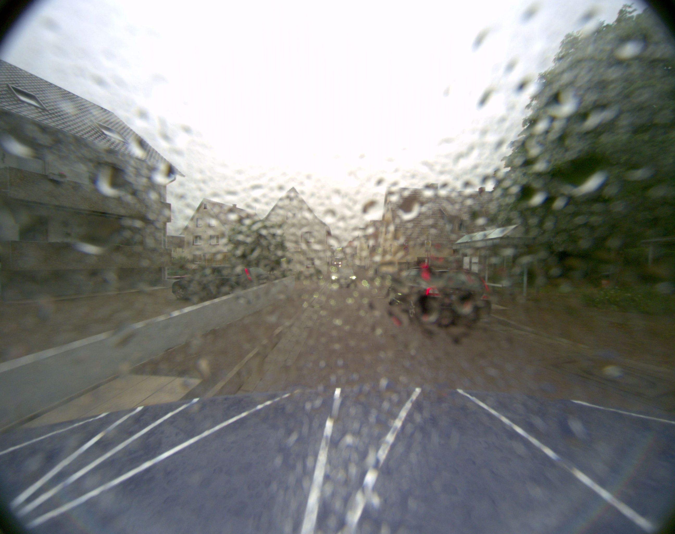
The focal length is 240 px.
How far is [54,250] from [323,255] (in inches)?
759

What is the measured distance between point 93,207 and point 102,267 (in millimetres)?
2848

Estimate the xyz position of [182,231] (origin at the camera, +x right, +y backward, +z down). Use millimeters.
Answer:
(-23238, -35314, -5666)

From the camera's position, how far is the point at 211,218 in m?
34.2

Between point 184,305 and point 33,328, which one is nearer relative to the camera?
point 33,328

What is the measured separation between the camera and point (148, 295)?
12.2 meters

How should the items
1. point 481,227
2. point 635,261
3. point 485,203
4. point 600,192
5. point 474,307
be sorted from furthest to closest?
point 485,203 → point 481,227 → point 635,261 → point 600,192 → point 474,307

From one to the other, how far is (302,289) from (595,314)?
1317 cm

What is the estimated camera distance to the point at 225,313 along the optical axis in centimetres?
528

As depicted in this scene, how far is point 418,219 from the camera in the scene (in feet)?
82.3

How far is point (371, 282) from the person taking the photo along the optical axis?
2138cm

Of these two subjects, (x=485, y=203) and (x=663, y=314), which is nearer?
(x=663, y=314)

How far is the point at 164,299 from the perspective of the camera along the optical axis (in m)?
11.1

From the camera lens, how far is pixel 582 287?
13.8 meters

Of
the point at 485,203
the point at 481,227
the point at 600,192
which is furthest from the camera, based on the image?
the point at 485,203

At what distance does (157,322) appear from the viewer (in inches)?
280

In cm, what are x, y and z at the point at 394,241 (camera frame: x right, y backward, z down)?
(584, -2491, -293)

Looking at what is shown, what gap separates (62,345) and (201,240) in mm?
33520

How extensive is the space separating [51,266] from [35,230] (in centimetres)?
237

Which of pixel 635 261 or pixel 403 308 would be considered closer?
pixel 403 308

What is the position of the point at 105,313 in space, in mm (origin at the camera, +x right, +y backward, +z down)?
(-8082, -8196, 1508)

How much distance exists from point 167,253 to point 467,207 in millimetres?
28148

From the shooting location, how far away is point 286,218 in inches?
1032
